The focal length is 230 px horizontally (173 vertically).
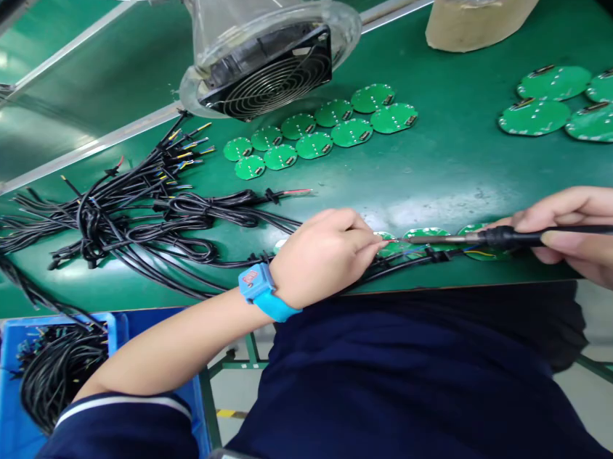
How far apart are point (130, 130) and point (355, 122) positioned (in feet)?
1.318

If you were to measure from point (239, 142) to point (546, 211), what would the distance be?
0.310m

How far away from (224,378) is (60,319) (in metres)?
0.699

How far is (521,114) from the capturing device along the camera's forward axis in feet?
0.753

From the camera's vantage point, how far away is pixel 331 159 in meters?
0.271

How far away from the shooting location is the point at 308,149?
0.276 meters

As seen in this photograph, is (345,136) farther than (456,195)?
Yes

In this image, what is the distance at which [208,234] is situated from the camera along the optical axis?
30.7 cm

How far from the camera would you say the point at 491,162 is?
235 mm

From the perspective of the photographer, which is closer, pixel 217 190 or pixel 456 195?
pixel 456 195

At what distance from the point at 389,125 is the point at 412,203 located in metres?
0.116

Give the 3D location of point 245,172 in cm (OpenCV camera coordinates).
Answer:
(-8.3, -10.1, 29.4)

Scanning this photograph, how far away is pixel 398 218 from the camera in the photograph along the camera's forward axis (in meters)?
0.249

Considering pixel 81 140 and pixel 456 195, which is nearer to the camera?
pixel 456 195

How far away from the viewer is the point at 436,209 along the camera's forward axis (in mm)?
242

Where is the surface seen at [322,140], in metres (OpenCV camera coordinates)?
(0.018, -0.141, 0.272)

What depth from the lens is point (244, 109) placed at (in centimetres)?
22.6

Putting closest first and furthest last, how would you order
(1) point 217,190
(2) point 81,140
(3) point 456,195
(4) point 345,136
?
1. (3) point 456,195
2. (4) point 345,136
3. (1) point 217,190
4. (2) point 81,140

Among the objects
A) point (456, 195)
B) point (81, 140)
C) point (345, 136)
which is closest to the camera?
point (456, 195)

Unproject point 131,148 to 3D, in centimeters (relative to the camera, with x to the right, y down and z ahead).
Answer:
(-32.0, -19.6, 36.6)

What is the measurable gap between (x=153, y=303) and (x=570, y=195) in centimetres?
45.1

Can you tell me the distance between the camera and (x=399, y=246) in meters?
0.243

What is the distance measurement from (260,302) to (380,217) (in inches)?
6.38
